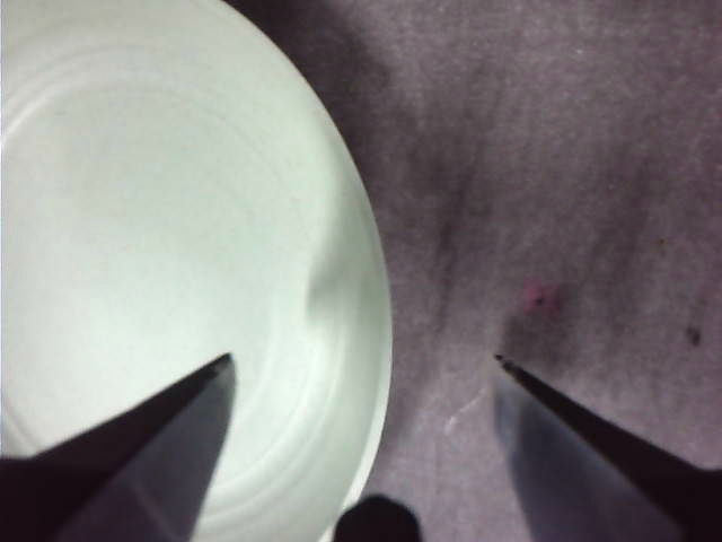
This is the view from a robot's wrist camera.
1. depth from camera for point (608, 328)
Approx. 13.8 cm
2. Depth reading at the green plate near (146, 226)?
Approx. 17.5 cm
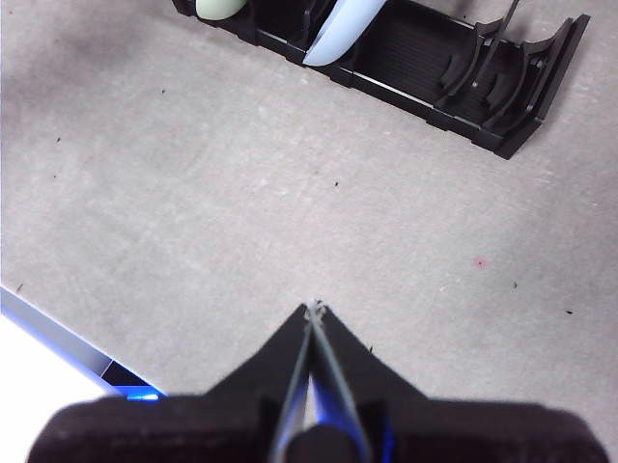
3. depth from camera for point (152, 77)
Approx. 48.1 cm
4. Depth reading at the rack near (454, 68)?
Approx. 45.5 cm
